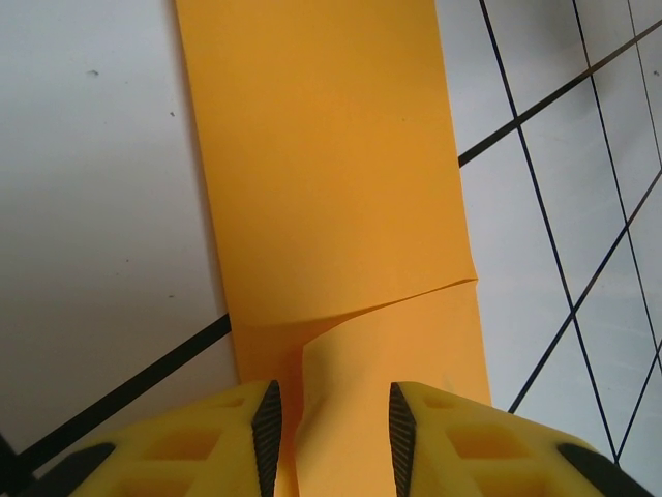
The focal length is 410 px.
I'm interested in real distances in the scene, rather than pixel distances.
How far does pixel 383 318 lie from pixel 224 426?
0.064m

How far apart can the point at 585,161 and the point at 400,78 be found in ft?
0.494

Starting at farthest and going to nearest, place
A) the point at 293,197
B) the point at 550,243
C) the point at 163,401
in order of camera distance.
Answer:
1. the point at 550,243
2. the point at 293,197
3. the point at 163,401

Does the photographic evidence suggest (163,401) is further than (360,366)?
No

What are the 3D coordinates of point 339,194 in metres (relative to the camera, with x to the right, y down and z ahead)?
(0.003, -0.016, 0.115)

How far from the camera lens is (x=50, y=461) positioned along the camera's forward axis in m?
0.072

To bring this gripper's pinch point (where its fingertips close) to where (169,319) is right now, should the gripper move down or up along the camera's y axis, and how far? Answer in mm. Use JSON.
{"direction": "up", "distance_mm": 20}

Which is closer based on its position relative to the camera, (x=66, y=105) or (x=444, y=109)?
(x=66, y=105)

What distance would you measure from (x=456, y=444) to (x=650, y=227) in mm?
308

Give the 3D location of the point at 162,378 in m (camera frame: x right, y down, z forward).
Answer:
(-0.034, 0.026, 0.084)

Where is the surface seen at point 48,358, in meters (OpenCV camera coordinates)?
(-0.050, 0.019, 0.072)

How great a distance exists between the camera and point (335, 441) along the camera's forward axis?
0.110 metres

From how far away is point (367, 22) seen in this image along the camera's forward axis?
12.5 centimetres

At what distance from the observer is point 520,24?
0.609 ft

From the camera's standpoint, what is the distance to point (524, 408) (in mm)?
172

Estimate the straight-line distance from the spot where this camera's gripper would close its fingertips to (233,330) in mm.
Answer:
28

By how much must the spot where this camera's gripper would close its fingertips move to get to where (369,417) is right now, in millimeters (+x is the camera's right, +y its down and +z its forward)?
(10, 14, 24)

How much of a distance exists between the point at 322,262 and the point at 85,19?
73mm

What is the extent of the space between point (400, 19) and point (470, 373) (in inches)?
4.94

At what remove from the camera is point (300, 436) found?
10.3cm

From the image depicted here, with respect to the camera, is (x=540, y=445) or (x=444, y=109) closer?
(x=540, y=445)

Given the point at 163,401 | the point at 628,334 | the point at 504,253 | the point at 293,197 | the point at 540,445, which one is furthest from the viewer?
the point at 628,334

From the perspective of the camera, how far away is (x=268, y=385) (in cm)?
8.5

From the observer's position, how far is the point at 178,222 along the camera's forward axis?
8.7cm

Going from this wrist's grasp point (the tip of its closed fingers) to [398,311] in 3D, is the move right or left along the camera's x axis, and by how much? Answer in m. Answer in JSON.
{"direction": "right", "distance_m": 0.020}

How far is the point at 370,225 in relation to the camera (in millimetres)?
122
